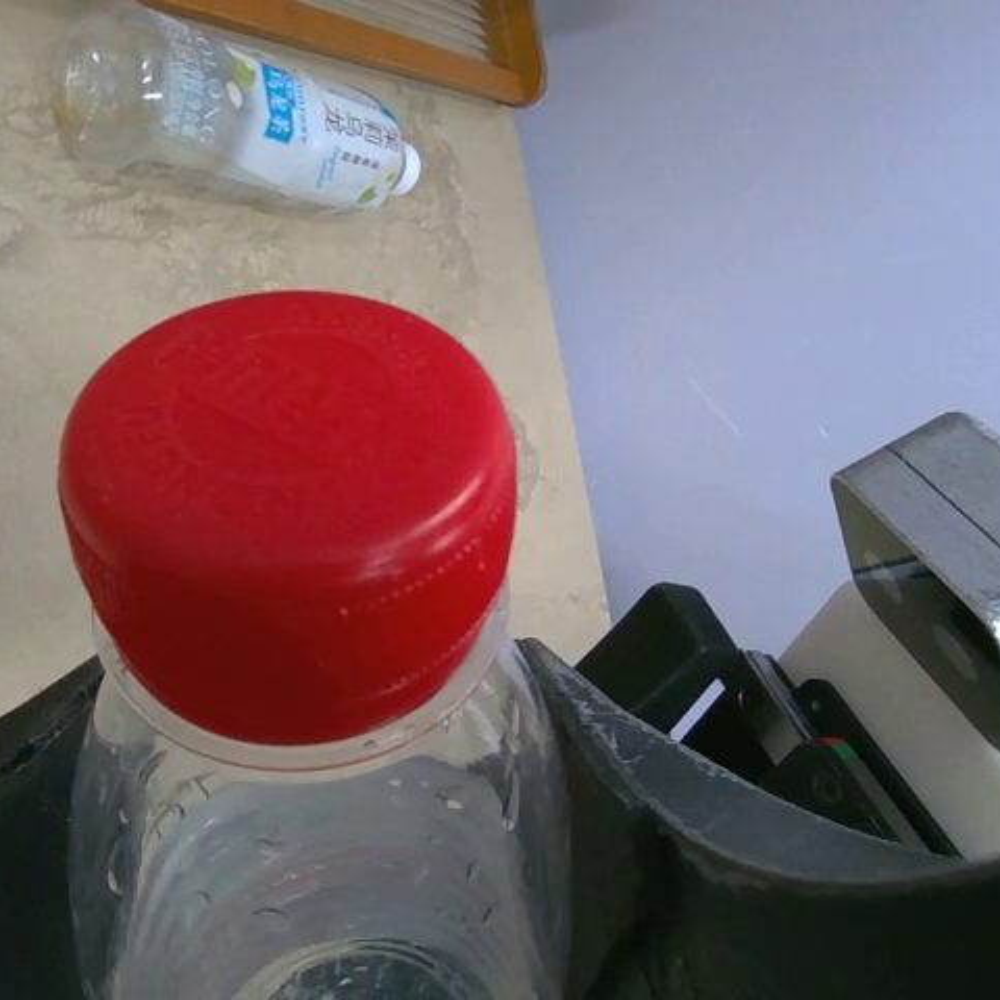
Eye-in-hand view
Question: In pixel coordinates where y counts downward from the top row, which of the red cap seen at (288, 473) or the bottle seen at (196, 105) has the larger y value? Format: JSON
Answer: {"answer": "the red cap"}

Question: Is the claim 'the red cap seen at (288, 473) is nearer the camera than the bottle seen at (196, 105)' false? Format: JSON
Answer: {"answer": "no"}

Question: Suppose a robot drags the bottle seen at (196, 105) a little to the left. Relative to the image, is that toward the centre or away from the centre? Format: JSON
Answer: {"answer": "away from the centre"}

